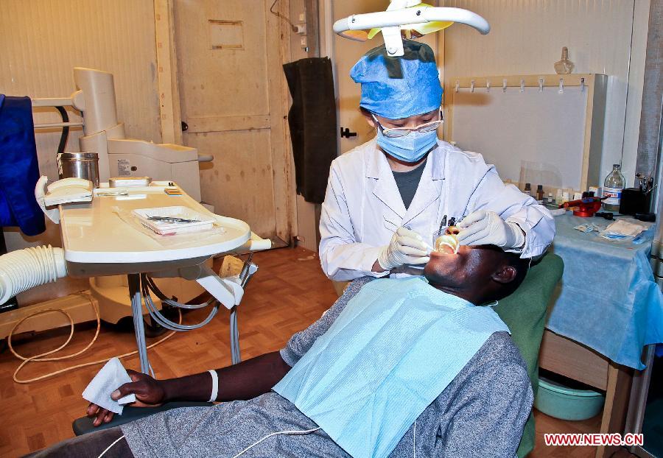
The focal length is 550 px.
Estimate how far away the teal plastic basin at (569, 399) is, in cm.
213.3
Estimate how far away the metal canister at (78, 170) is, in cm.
228.7
